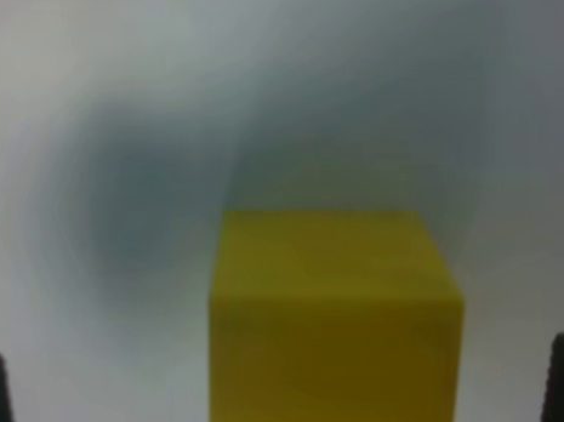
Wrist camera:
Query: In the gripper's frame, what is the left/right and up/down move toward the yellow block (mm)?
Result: right by 11 millimetres / up by 9 millimetres
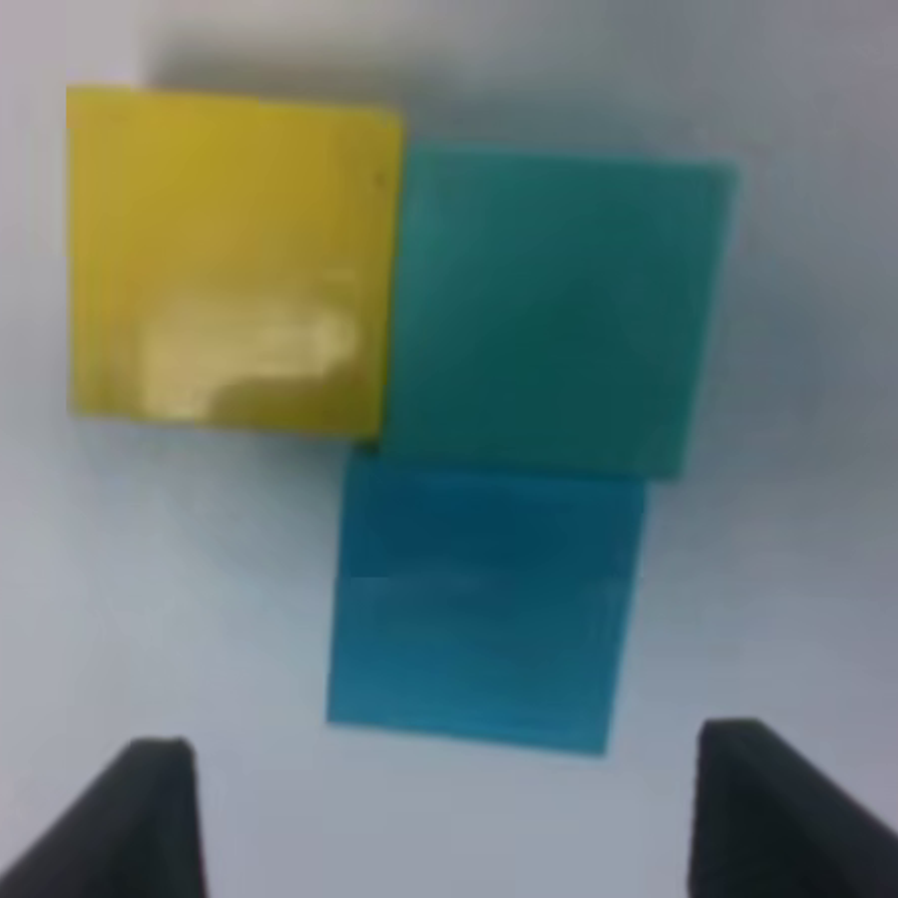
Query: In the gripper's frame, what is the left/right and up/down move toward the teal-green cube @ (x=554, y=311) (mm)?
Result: right by 19 millimetres / up by 36 millimetres
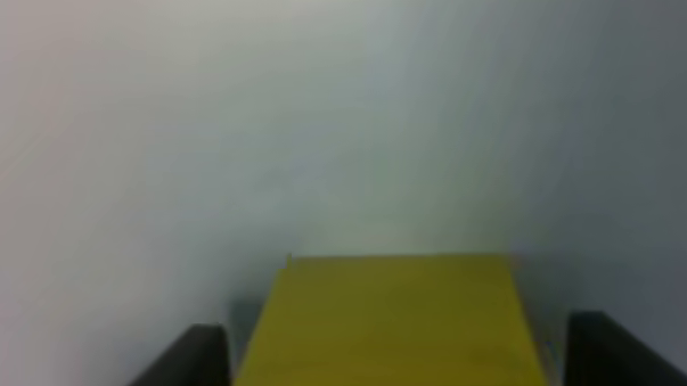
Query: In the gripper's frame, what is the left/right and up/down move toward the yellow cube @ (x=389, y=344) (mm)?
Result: right by 0 millimetres / up by 13 millimetres
